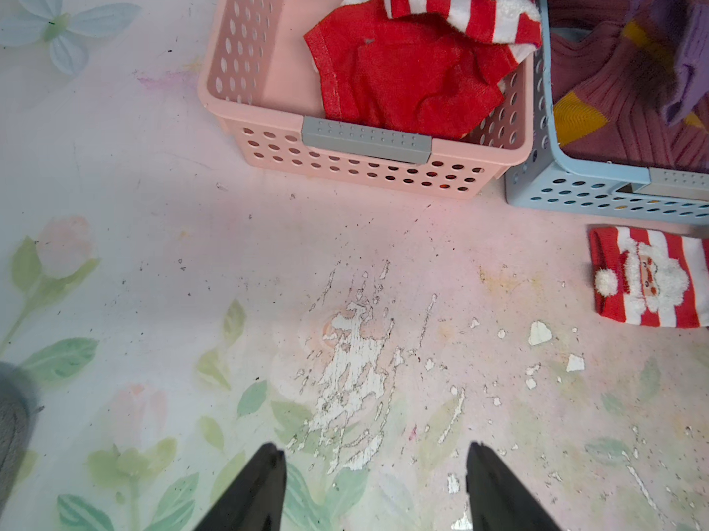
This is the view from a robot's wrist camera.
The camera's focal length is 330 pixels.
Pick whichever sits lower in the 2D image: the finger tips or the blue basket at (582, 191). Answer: the finger tips
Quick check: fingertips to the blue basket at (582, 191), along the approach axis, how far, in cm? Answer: 18.6
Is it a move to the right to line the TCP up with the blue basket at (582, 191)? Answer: yes
